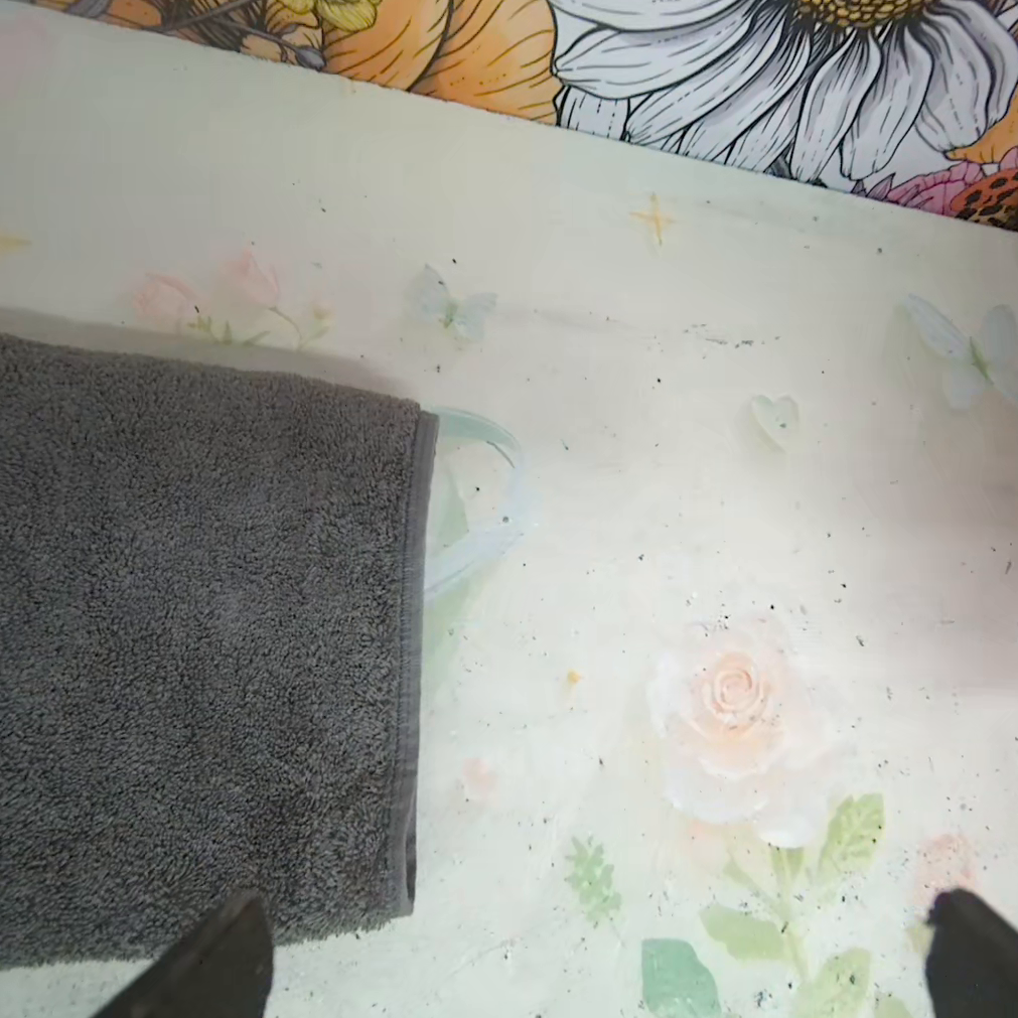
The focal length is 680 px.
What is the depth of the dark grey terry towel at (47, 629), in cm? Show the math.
Physical span ≈ 20.0 cm
Edges: (47, 345), (47, 961)
Apparent span = 961 − 345 = 616 px
Distance = focal length × physical span ÷ apparent span = 680 × 20.0 ÷ 616 = 22.1 cm
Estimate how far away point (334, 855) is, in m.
0.230
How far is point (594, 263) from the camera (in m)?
0.392
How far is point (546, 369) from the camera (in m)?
0.362
